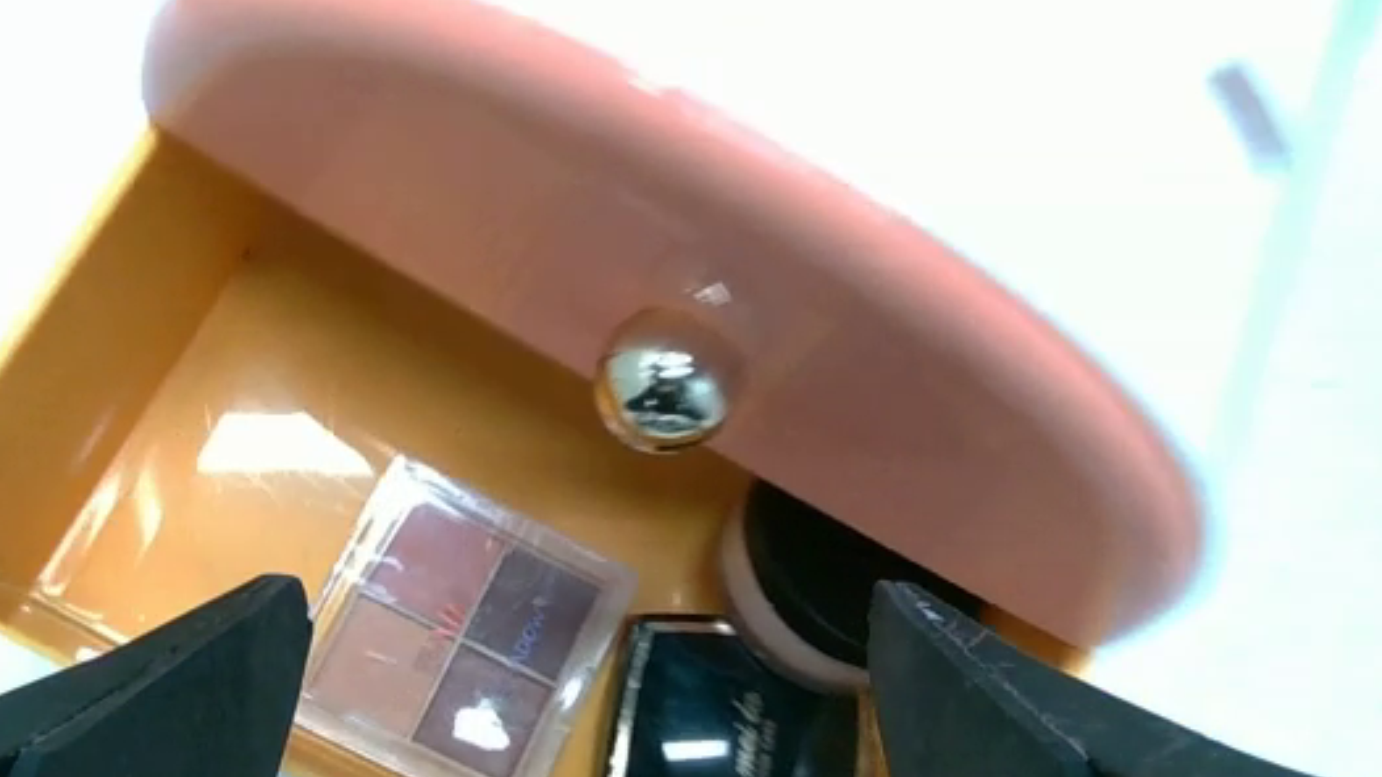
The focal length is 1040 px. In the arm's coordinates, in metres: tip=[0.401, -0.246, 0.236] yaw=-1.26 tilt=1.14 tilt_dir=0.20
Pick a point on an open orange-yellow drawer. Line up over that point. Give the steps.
Open orange-yellow drawer: pixel (116, 413)
Where the gripper would land: (493, 661)
Offset right in the image ≈ -0.089 m
Offset up in the image ≈ 0.053 m
Image right, in the arm's axes = (cos(yaw), sin(yaw)) = (cos(-1.26), sin(-1.26)) = (0.306, -0.952)
Image up, in the arm's axes = (-sin(yaw), cos(yaw)) = (0.952, 0.306)
Move = offset right * image right + offset up * image up = -0.089 * (0.306, -0.952) + 0.053 * (0.952, 0.306) = (0.023, 0.101) m
Target = tip + move = (0.401, -0.246) + (0.023, 0.101) = (0.424, -0.145) m
Length of the move = sqrt(0.023^2 + 0.101^2) = 0.104 m
Already lined up (within 0.02 m)? 0.104 >= 0.02, so no
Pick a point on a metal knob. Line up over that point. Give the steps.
Metal knob: pixel (663, 381)
Where the gripper would land: (493, 661)
Offset right in the image ≈ 0.012 m
Offset up in the image ≈ 0.034 m
Image right, in the arm's axes = (cos(yaw), sin(yaw)) = (cos(-1.26), sin(-1.26)) = (0.306, -0.952)
Image up, in the arm's axes = (-sin(yaw), cos(yaw)) = (0.952, 0.306)
Move = offset right * image right + offset up * image up = 0.012 * (0.306, -0.952) + 0.034 * (0.952, 0.306) = (0.036, -0.001) m
Target = tip + move = (0.401, -0.246) + (0.036, -0.001) = (0.437, -0.247) m
Length of the move = sqrt(0.036^2 + (-0.001)^2) = 0.036 m
Already lined up (within 0.02 m)? 0.036 >= 0.02, so no
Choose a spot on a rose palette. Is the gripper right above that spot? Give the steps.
Rose palette: pixel (453, 641)
Where the gripper would land: (493, 661)
Offset right in the image ≈ -0.010 m
Offset up in the image ≈ 0.005 m
Image right, in the arm's axes = (cos(yaw), sin(yaw)) = (cos(-1.26), sin(-1.26)) = (0.306, -0.952)
Image up, in the arm's axes = (-sin(yaw), cos(yaw)) = (0.952, 0.306)
Move = offset right * image right + offset up * image up = -0.010 * (0.306, -0.952) + 0.005 * (0.952, 0.306) = (0.002, 0.011) m
Target = tip + move = (0.401, -0.246) + (0.002, 0.011) = (0.403, -0.235) m
Length of the move = sqrt(0.002^2 + 0.011^2) = 0.011 m
Lined up (within 0.02 m)? 0.011 < 0.02, so yes
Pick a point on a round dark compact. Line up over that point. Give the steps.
Round dark compact: pixel (818, 584)
Where the gripper would land: (493, 661)
Offset right in the image ≈ 0.068 m
Offset up in the image ≈ 0.016 m
Image right, in the arm's axes = (cos(yaw), sin(yaw)) = (cos(-1.26), sin(-1.26)) = (0.306, -0.952)
Image up, in the arm's axes = (-sin(yaw), cos(yaw)) = (0.952, 0.306)
Move = offset right * image right + offset up * image up = 0.068 * (0.306, -0.952) + 0.016 * (0.952, 0.306) = (0.036, -0.060) m
Target = tip + move = (0.401, -0.246) + (0.036, -0.060) = (0.437, -0.306) m
Length of the move = sqrt(0.036^2 + (-0.060)^2) = 0.070 m
Already lined up (within 0.02 m)? 0.070 >= 0.02, so no
